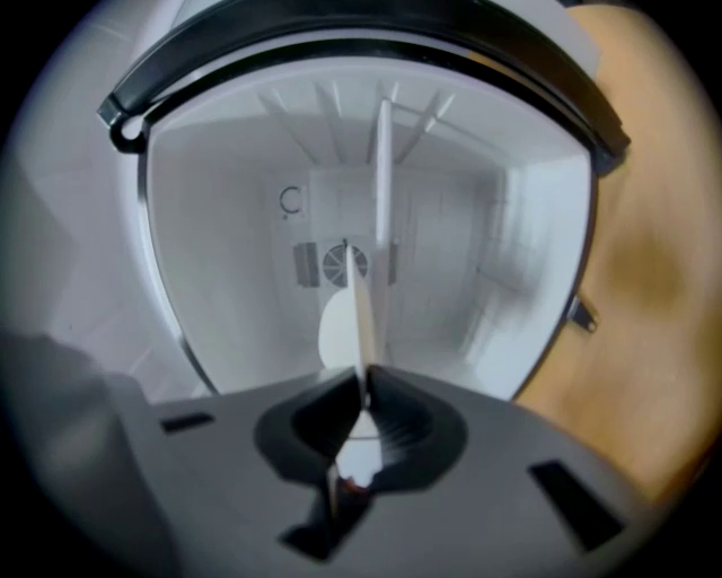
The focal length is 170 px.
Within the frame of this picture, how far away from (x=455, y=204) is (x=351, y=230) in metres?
0.193

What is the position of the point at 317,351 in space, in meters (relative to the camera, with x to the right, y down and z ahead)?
(-0.097, 0.139, 0.333)

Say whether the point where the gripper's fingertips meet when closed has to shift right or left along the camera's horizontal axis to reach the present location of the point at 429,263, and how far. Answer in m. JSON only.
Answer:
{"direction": "right", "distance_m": 0.130}

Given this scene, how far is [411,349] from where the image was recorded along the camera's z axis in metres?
0.337

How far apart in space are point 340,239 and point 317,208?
6.7 centimetres

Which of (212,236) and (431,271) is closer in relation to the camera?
(212,236)

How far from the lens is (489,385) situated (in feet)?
0.750

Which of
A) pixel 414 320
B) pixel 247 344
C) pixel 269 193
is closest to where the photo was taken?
pixel 247 344

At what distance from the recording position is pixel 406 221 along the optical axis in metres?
0.279

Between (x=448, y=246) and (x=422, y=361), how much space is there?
22.6 centimetres

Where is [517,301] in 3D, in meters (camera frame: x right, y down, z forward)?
(0.219, 0.025, 0.193)

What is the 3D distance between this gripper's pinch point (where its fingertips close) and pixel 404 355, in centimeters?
25.0

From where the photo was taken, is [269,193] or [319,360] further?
[319,360]

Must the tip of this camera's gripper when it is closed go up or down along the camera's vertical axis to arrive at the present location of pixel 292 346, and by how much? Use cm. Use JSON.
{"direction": "down", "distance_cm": 8.2}

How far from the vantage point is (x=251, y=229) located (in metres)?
0.222

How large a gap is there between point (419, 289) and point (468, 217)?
168mm

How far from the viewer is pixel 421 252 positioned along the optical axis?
0.982 ft

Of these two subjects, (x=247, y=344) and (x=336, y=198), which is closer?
(x=247, y=344)

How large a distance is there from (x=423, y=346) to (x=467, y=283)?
0.524 ft

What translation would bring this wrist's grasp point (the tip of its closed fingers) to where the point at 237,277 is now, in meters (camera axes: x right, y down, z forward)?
(-0.163, -0.063, 0.090)

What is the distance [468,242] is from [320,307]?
321 millimetres

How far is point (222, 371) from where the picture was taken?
0.154 metres

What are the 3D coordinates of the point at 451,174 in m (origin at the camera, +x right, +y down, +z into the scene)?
(0.153, -0.193, 0.246)

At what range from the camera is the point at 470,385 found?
0.786 ft

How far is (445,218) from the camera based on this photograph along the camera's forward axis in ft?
0.908

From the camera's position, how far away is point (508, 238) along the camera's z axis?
0.203 m

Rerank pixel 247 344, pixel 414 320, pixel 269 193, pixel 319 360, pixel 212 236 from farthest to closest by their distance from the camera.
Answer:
pixel 414 320
pixel 319 360
pixel 269 193
pixel 247 344
pixel 212 236
